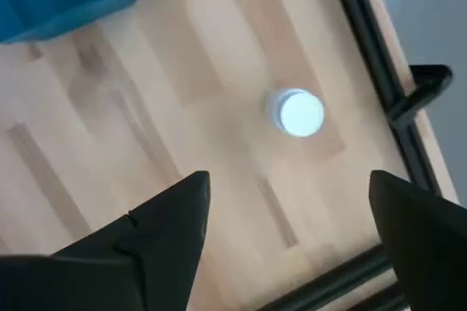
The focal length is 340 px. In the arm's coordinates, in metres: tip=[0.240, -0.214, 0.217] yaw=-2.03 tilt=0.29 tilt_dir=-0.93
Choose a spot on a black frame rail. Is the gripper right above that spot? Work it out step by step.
Black frame rail: pixel (371, 61)
Spot straight below the gripper: (245, 129)
Gap right in the image ≈ 0.123 m
Gap up in the image ≈ 0.067 m
Image right, in the arm's axes = (cos(yaw), sin(yaw)) = (cos(-2.03), sin(-2.03)) = (-0.443, -0.896)
Image up, in the arm's axes = (-sin(yaw), cos(yaw)) = (0.896, -0.443)
Move = gap right * image right + gap up * image up = 0.123 * (-0.443, -0.896) + 0.067 * (0.896, -0.443) = (0.006, -0.140) m
Target = tip + move = (0.240, -0.214) + (0.006, -0.140) = (0.246, -0.354) m
Length of the move = sqrt(0.006^2 + (-0.140)^2) = 0.140 m
Lined up (within 0.02 m)? 0.140 >= 0.02, so no
